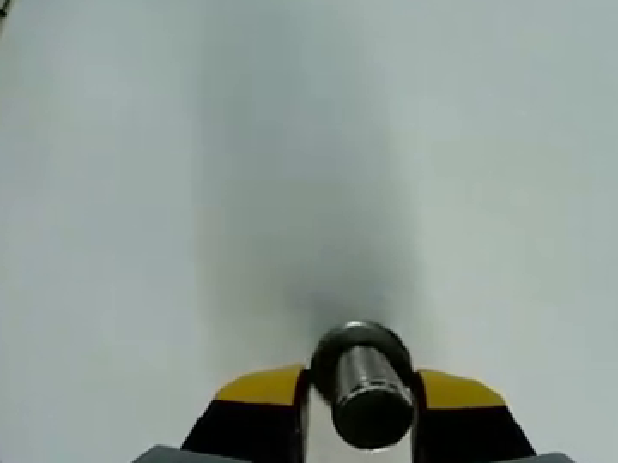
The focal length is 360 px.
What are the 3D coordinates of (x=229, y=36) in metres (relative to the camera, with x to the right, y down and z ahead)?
(-0.044, -0.100, 0.168)

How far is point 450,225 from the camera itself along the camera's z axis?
0.142 meters

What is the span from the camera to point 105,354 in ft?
0.482

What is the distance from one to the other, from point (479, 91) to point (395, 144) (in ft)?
0.172

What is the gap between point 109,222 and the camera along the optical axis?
157 mm

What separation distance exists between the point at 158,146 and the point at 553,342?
0.202 m

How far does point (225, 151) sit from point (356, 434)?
126mm

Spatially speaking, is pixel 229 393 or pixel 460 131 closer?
pixel 229 393

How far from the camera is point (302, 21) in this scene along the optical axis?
165mm

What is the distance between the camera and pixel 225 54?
16.6 cm

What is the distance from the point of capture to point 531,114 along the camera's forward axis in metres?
0.147

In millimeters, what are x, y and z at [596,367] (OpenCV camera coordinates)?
(133, 68, 124)

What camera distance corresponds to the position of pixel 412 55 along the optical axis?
156mm

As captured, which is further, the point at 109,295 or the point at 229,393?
the point at 109,295

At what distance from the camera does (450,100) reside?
0.151m

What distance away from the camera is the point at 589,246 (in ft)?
0.439

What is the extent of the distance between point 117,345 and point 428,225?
5.86 inches

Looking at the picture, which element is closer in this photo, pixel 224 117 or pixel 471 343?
pixel 471 343

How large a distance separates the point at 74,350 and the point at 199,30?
179 mm

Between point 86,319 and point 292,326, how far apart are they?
0.103 meters

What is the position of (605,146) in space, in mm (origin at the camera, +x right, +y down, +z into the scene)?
(153, -43, 140)
